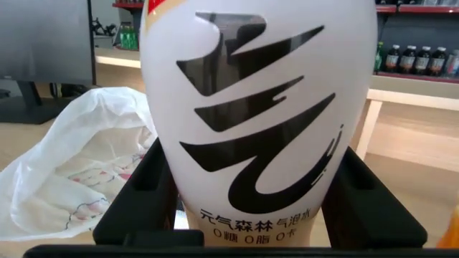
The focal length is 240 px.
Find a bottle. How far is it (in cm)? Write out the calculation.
Position in the image: (409, 56)
Opposite edges: (404, 73), (411, 46)
Span in pixels = sqrt((411 - 404)^2 + (73 - 46)^2) = 28 px
True span: about 16.8 cm
Depth = focal length * true span / span in pixels = 240 * 16.8 / 28 = 144.0 cm
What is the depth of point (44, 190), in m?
0.409
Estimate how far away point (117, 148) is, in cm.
55.1
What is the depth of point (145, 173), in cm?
8.7
